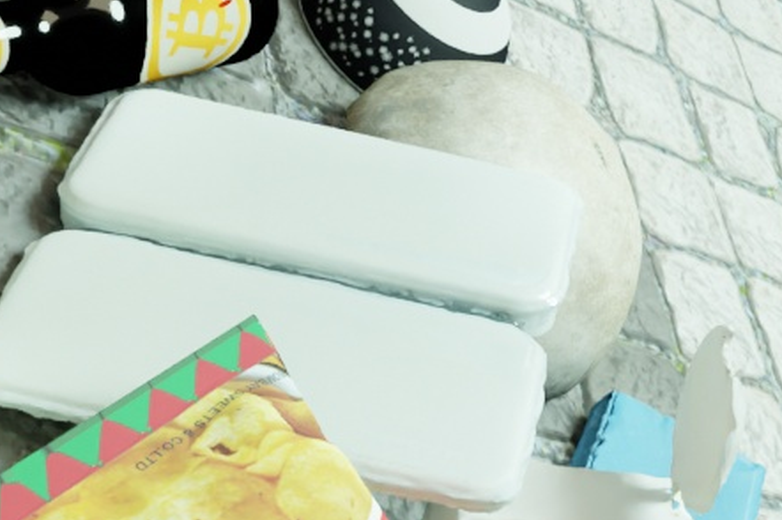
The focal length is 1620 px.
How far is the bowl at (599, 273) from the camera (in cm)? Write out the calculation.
Edge pixels: (387, 72), (604, 359)
Real span ~ 17.1 cm
Span in pixels = sqrt((604 - 387)**2 + (359 - 72)**2) = 360 px
Depth = focal length * real span / span in pixels = 1620 * 17.1 / 360 = 77.0 cm
